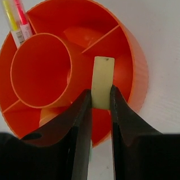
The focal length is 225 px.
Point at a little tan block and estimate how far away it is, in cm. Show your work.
Location: (102, 80)
Endpoints: (99, 108), (104, 56)
Size in the image = sqrt((104 - 99)^2 + (108 - 56)^2) = 52 px
Physical size ≈ 3.2 cm
Depth = focal length * physical size / size in the image = 225 * 3.2 / 52 = 13.8 cm
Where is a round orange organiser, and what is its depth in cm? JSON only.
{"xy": [137, 64], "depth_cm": 18.9}
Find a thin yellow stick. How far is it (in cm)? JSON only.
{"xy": [8, 11], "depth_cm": 21.5}
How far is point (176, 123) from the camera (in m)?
0.25
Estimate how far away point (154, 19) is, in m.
0.28
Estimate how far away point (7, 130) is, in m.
0.33
